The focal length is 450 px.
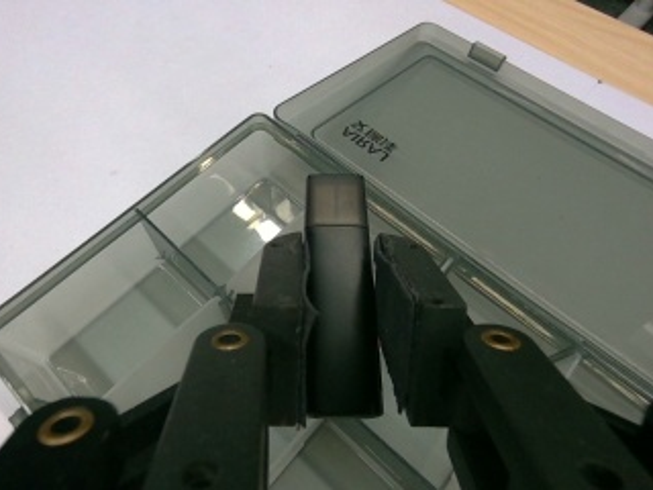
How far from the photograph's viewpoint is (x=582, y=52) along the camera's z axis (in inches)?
11.62

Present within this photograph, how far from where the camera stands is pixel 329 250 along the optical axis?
91 millimetres

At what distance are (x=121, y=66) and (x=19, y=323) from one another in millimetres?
169

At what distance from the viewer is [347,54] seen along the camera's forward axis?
10.37 inches

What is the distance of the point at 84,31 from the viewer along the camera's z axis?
26.2 centimetres

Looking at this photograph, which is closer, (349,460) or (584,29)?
(349,460)

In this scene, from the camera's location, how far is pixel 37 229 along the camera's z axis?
0.647ft

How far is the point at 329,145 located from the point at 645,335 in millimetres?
155

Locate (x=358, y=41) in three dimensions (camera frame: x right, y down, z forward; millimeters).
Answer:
(19, -123, 269)

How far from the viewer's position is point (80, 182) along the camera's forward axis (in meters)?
0.211

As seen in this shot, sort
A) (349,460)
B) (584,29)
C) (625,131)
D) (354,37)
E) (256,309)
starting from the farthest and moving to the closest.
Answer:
(584,29), (354,37), (625,131), (349,460), (256,309)

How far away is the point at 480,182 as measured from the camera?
0.217m

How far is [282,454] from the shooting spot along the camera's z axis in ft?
0.510

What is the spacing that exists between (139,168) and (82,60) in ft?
0.302

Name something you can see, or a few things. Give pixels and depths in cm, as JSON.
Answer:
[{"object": "small black block", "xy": [341, 297], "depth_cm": 8.9}]

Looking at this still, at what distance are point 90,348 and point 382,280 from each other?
0.139 metres

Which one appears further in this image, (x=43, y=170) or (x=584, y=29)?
(x=584, y=29)

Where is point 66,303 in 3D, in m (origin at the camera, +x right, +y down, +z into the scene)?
(-0.096, 0.021, 0.158)
